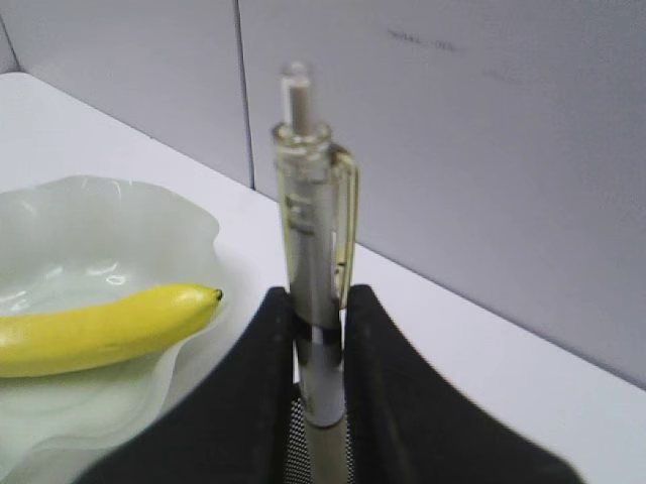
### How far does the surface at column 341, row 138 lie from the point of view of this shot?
34.3 cm

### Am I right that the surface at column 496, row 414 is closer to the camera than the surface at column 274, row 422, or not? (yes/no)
no

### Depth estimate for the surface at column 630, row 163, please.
23.5 cm

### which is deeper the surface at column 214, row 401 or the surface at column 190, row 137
the surface at column 190, row 137

